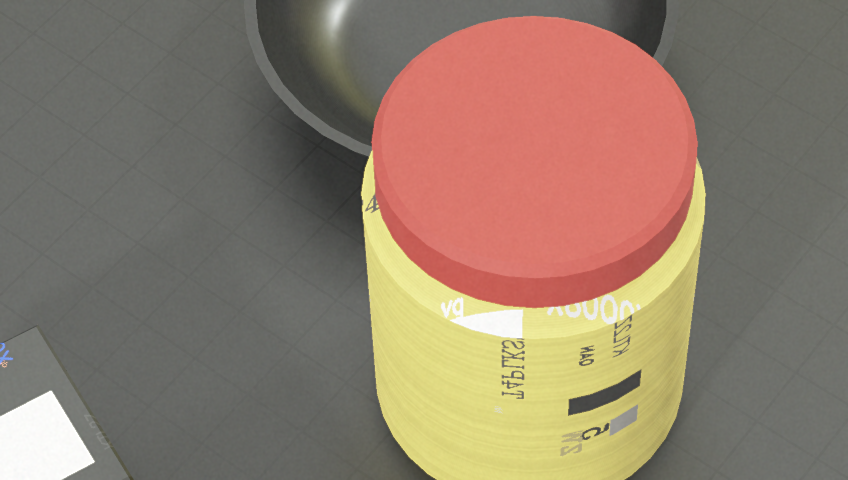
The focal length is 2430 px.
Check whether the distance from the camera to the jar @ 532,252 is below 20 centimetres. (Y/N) N
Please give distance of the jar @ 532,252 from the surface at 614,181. 2.4 centimetres
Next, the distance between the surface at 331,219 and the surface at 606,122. 12.5 centimetres
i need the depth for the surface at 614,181 48.8 centimetres
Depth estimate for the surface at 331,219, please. 60.4 centimetres
